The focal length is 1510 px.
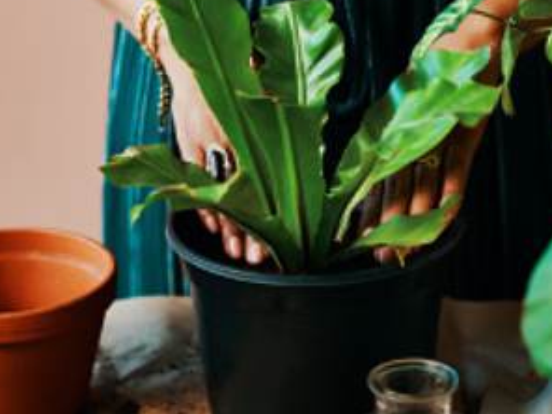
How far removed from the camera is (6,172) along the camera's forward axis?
2741 mm

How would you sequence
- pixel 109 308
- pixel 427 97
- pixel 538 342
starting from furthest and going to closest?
pixel 109 308
pixel 427 97
pixel 538 342

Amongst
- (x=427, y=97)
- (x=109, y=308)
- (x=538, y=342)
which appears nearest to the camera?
(x=538, y=342)

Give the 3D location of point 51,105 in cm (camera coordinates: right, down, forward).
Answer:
(-39, -18, 266)

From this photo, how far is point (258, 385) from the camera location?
1.15 m

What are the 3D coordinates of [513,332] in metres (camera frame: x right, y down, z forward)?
(0.21, 0.11, 1.31)

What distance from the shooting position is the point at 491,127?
1.59 m

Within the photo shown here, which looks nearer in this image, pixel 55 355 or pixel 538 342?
pixel 538 342

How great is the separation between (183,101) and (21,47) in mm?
1287

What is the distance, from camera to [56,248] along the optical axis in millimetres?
1315

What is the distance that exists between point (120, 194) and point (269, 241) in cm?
64

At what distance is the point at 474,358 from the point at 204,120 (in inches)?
12.7

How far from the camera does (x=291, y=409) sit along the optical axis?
114 centimetres

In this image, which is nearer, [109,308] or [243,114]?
[243,114]

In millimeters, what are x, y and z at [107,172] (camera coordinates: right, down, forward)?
(-123, -25, 1114)

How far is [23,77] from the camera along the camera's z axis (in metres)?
2.65

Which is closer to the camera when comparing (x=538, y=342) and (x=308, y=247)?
(x=538, y=342)

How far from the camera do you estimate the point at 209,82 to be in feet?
3.68

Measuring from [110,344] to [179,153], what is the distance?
0.21m

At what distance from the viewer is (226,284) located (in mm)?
1113

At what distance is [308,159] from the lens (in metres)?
1.10

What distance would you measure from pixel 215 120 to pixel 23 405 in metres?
0.27

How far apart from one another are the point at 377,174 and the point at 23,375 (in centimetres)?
32
